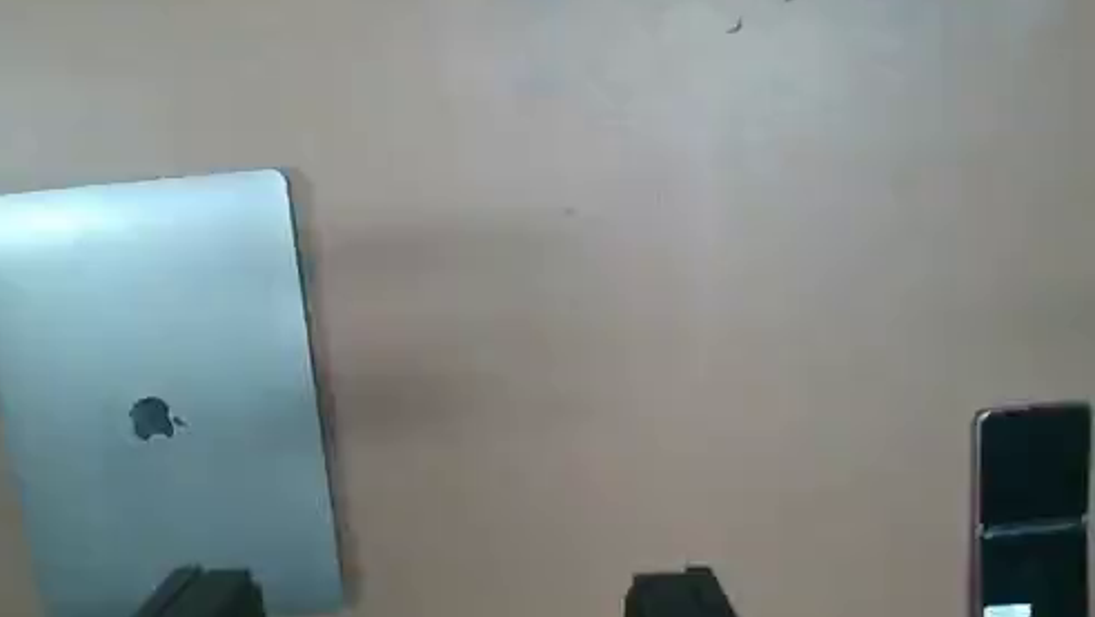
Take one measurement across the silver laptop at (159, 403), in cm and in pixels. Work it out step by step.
True span ~ 21.1 cm
Edge pixels: (5, 425), (313, 382)
Span in the image = sqrt((313 - 5)**2 + (425 - 382)**2) = 311 px
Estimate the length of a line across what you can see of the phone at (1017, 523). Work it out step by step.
True span ~ 7.6 cm
Edge pixels: (974, 523), (1087, 525)
Span in the image = sqrt((1087 - 974)**2 + (525 - 523)**2) = 113 px
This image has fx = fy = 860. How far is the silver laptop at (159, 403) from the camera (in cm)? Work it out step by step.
Distance from the camera = focal length * true span / span in the image = 860 * 21.1 / 311 = 58.3 cm
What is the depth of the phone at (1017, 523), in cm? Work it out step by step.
Distance from the camera = focal length * true span / span in the image = 860 * 7.6 / 113 = 57.8 cm
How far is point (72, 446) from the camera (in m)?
0.569
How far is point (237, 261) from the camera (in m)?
0.542
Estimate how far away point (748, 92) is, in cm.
52.2
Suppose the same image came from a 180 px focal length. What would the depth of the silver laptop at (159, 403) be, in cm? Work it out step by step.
Distance from the camera = focal length * true span / span in the image = 180 * 21.1 / 311 = 12.2 cm
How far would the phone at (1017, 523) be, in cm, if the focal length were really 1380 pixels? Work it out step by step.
Distance from the camera = focal length * true span / span in the image = 1380 * 7.6 / 113 = 92.8 cm
